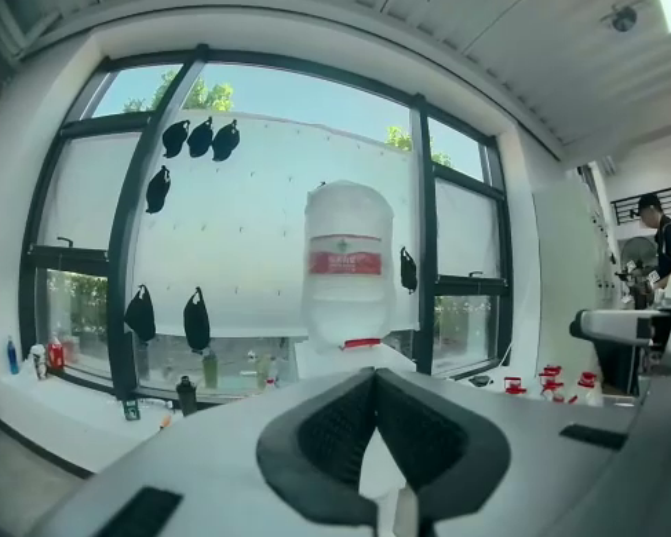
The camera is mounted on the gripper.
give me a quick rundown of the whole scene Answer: A gripper with dark jaws points toward a big window with dark frames, with a large upturned water jug in front of it. Black items hang on the window, and small bottles and other items sit along the sill. A person in dark clothing is at the far right.
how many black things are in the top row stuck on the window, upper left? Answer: There are three in that top row.
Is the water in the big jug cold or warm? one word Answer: Unknown
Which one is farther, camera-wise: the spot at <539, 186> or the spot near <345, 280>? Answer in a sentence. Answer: The spot at <539, 186> is the farther one.
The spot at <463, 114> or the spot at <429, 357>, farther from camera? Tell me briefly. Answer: The spot at <463, 114>, by depth.
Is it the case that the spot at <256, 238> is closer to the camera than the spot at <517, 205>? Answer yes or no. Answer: Yes.
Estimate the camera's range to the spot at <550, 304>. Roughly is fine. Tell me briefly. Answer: Approximately 1.1 m.
